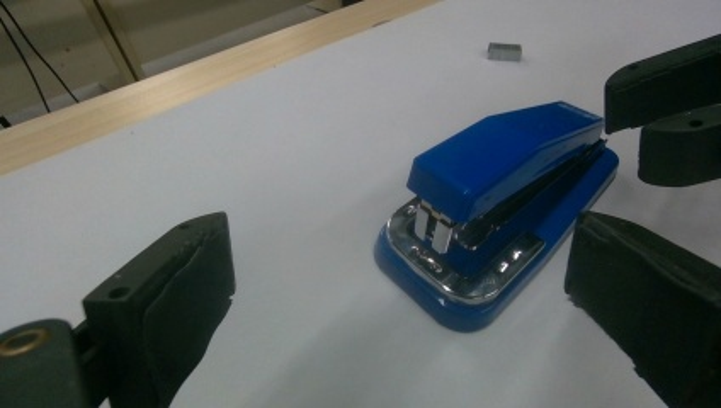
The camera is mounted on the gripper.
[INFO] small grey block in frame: Yes
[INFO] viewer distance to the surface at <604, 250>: 78 millimetres
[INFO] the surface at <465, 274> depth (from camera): 137 millimetres
